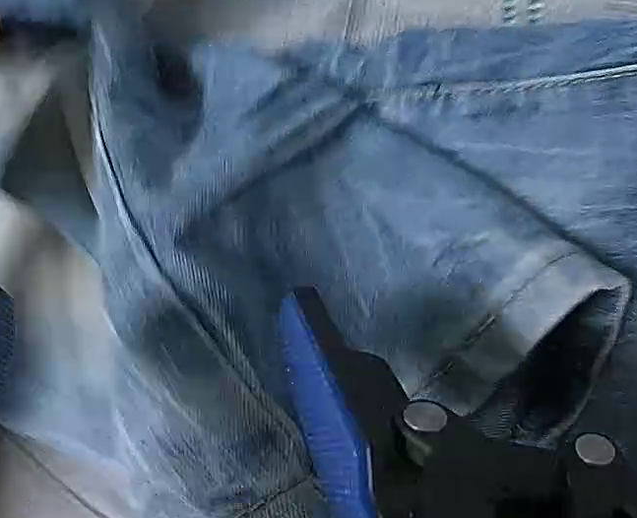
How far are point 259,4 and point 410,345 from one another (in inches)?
7.72

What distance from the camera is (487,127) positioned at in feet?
0.64

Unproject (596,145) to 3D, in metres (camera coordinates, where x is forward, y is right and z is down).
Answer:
(0.175, 0.089, -0.030)

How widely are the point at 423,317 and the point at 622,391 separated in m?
0.06

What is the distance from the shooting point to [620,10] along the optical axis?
19.1cm

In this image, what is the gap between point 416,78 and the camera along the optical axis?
209 mm

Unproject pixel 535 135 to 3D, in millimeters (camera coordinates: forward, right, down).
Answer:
(186, 72, -36)

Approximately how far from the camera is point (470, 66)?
20.2cm

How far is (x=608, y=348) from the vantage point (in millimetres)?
153

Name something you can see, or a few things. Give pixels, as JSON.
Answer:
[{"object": "jeans", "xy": [501, 189]}]

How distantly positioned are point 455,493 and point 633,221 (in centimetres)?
12.4

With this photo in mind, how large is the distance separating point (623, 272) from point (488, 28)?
0.356ft

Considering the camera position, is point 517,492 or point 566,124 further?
point 566,124

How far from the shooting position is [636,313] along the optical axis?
0.507 ft

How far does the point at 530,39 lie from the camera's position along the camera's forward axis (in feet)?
0.63

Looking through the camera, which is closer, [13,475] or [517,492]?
[517,492]

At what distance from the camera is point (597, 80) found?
0.587 ft
